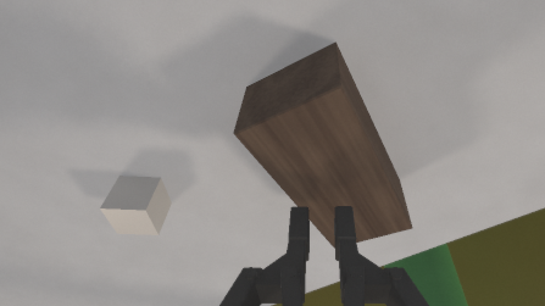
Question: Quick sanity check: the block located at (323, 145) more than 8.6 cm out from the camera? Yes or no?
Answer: yes

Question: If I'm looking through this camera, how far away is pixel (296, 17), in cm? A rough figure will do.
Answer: Estimated at 14 cm.

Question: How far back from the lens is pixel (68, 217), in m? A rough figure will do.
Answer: I'd estimate 0.26 m.

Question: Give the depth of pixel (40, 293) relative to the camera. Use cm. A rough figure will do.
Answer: Roughly 37 cm from the viewpoint.

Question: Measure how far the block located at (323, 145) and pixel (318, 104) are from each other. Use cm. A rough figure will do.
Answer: About 2 cm apart.

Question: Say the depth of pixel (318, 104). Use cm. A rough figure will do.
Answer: Depth: 12 cm.

